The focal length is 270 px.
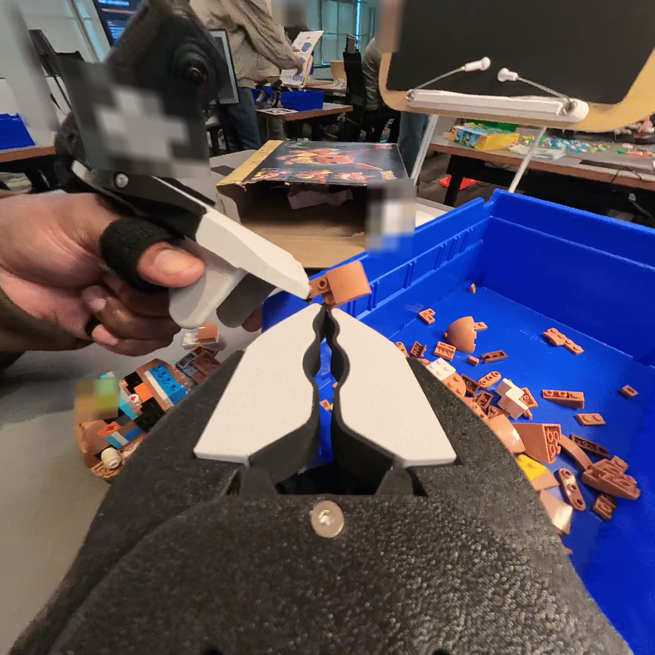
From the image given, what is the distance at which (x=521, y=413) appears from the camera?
0.203 m

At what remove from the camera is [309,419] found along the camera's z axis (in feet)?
0.238

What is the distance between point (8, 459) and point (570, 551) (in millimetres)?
357

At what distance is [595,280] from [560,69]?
9.30 inches

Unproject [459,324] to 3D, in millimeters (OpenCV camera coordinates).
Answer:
(124, -2, 257)

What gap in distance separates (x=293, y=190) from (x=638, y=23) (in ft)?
1.392

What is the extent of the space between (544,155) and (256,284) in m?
1.659

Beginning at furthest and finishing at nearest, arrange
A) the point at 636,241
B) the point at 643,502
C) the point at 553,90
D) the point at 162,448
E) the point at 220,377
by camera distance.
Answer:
the point at 553,90
the point at 636,241
the point at 643,502
the point at 220,377
the point at 162,448

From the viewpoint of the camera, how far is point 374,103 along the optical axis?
2992mm

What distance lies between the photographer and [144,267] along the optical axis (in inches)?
4.83

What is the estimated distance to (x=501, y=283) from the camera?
12.34 inches

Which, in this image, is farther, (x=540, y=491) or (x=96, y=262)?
(x=540, y=491)

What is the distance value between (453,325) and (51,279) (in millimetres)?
293

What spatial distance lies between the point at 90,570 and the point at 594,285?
361mm

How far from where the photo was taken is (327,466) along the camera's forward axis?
0.186 metres

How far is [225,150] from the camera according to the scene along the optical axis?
2.245 m

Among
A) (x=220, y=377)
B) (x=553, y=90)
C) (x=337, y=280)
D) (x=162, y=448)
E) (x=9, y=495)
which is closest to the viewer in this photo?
(x=162, y=448)

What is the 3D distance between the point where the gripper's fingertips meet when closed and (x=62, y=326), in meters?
0.165

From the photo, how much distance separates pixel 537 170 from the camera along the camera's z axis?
1276 millimetres

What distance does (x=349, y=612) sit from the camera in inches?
1.57

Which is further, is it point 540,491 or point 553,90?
point 553,90

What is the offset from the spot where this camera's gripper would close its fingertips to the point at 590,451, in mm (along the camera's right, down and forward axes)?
(181, 94, 44)

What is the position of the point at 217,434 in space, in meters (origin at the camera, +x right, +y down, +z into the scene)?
(-0.027, 0.026, 0.068)

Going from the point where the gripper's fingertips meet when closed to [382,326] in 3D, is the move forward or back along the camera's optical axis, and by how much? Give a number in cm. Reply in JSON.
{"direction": "forward", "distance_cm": 10.9}

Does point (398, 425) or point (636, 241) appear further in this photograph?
point (636, 241)

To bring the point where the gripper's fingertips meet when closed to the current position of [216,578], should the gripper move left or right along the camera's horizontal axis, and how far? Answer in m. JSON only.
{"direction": "left", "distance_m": 0.017}

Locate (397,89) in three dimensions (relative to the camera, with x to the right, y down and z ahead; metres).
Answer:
(0.103, -0.348, 0.403)
